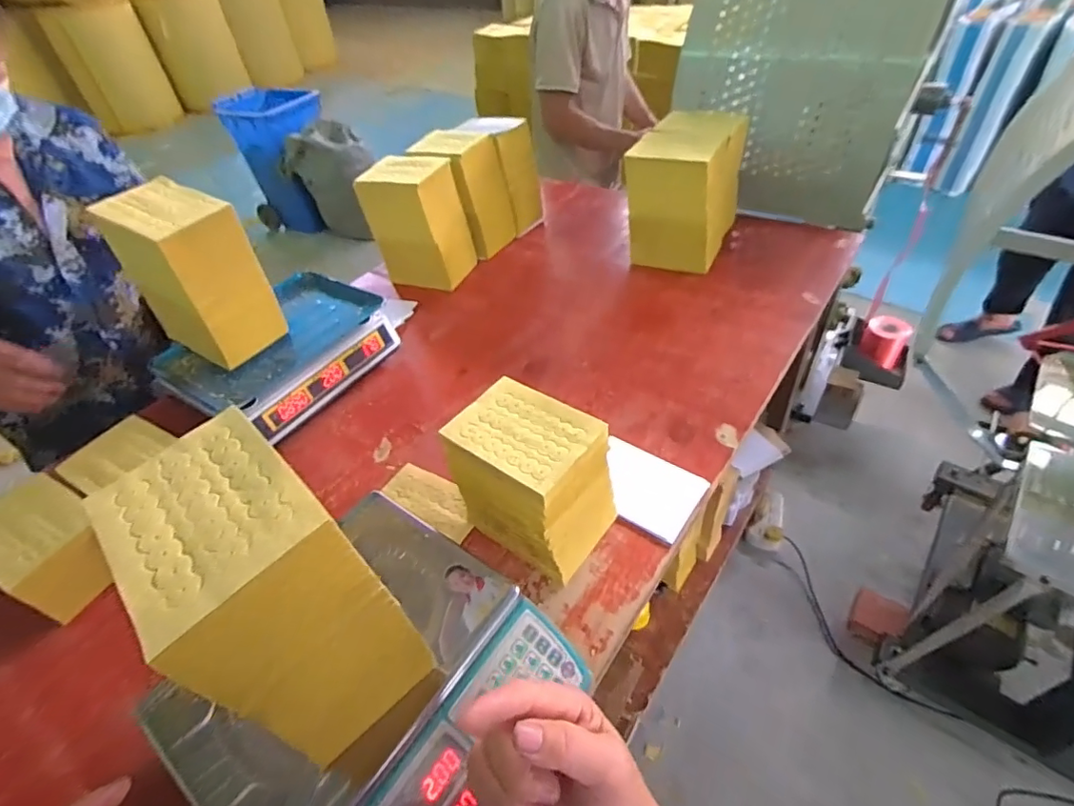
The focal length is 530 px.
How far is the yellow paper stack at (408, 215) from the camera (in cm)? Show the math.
Edge pixels: (395, 155), (436, 290)
Actual size ≈ 29.6 cm
Size in the image = √((436 − 395)² + (290 − 155)²) = 141 px
Depth = focal length × actual size / size in the image = 530 × 29.6 / 141 = 111.3 cm
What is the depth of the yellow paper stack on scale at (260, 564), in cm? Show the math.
Edge pixels: (140, 464), (356, 739)
Actual size ≈ 27.7 cm
Size in the image = √((356 − 140)² + (739 − 464)²) = 350 px
Depth = focal length × actual size / size in the image = 530 × 27.7 / 350 = 41.9 cm
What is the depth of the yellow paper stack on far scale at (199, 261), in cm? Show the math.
Edge pixels: (141, 183), (258, 354)
Actual size ≈ 31.6 cm
Size in the image = √((258 − 141)² + (354 − 183)²) = 207 px
Depth = focal length × actual size / size in the image = 530 × 31.6 / 207 = 80.9 cm
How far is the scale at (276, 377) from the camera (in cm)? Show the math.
Edge pixels: (193, 408), (382, 298)
Actual size ≈ 37.9 cm
Size in the image = √((382 − 193)² + (408 − 298)²) = 219 px
Depth = focal length × actual size / size in the image = 530 × 37.9 / 219 = 91.7 cm
